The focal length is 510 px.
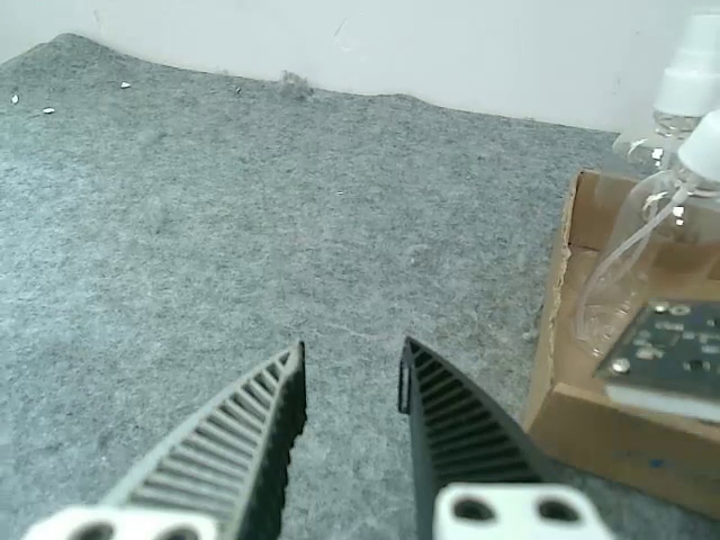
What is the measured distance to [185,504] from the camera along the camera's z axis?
7.7 cm

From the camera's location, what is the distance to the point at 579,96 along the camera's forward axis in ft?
1.322

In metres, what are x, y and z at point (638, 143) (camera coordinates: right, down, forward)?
(0.129, -0.059, 0.235)

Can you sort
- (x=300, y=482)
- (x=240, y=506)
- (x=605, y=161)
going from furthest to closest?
1. (x=605, y=161)
2. (x=300, y=482)
3. (x=240, y=506)

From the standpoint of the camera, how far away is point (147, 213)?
0.328 metres

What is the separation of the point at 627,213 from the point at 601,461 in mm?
102

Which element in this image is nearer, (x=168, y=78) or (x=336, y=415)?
(x=336, y=415)

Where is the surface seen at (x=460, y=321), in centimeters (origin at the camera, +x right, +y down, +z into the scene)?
(5.5, 2.7, 27.2)

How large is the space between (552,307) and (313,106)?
0.287m

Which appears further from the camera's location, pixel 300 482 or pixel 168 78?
pixel 168 78

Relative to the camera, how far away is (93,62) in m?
0.465

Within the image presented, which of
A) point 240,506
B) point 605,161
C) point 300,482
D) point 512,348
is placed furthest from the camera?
point 605,161

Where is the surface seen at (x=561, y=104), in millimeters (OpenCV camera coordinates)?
(164, -135, 410)

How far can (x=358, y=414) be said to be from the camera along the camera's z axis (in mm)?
232

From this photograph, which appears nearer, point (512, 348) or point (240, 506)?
point (240, 506)

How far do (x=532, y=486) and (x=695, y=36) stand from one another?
20.6 cm

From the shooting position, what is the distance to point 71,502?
0.666 feet

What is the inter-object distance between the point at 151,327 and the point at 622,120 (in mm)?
380

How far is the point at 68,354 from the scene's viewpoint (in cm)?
25.2

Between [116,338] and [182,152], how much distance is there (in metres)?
0.170

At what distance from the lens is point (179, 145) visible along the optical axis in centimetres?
38.3

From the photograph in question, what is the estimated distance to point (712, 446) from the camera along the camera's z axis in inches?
6.78

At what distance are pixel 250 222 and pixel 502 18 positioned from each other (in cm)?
24.3
